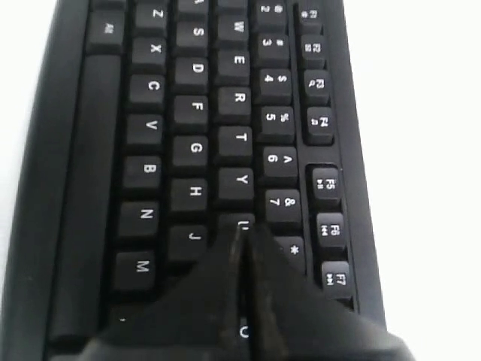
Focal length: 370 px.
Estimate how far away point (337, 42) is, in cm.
18.1
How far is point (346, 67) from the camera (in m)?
0.177
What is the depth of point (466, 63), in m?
0.212
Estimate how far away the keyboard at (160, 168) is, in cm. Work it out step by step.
True size ≈ 14.4 cm
Endpoints: (20, 185), (360, 146)
Apparent size = √((360 - 20)² + (185 - 146)²) = 342 px
Depth = focal length × true size / apparent size = 370 × 14.4 / 342 = 15.6 cm
